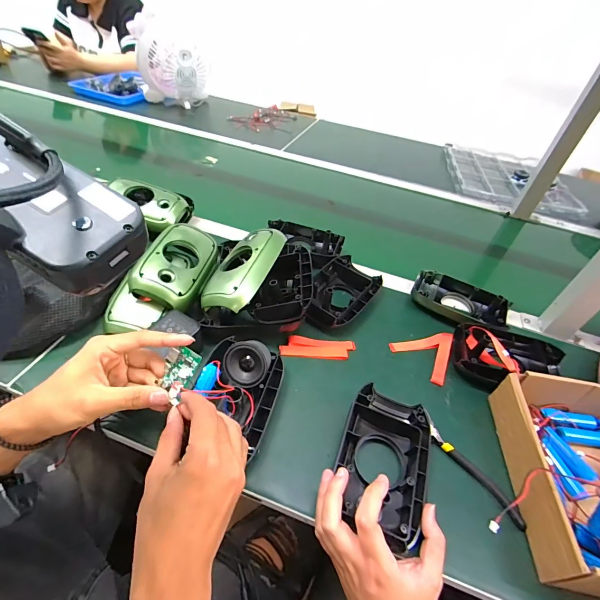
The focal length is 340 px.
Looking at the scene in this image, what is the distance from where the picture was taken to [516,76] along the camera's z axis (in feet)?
4.15

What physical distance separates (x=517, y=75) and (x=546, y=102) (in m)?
0.22

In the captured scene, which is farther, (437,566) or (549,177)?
(549,177)

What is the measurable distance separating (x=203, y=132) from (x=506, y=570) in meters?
1.23

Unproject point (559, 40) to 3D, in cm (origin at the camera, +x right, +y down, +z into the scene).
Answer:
(83.6, -83.6, 109.0)

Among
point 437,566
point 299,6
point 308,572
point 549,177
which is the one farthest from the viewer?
point 299,6

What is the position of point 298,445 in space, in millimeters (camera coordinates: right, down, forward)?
(-2, 174, 403)

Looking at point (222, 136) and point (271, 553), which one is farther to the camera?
point (222, 136)

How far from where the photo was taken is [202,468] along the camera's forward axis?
0.25 m

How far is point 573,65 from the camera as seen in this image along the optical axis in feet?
3.37

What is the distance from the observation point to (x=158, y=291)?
459 millimetres

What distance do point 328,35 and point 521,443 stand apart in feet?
7.97

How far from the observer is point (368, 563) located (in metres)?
0.30

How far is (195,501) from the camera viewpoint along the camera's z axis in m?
0.24

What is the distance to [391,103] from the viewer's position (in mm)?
1931

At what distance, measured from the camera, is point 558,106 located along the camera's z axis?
3.531ft

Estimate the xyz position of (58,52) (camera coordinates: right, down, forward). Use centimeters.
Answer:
(-87.7, -90.0, 122.9)

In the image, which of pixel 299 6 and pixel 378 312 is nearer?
pixel 378 312

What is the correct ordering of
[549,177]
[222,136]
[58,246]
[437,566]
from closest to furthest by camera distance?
1. [58,246]
2. [437,566]
3. [549,177]
4. [222,136]

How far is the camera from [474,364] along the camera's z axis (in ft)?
1.53

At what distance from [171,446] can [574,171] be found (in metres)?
2.80

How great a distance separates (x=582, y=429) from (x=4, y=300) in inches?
22.80

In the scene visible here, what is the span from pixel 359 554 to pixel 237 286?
1.035 feet
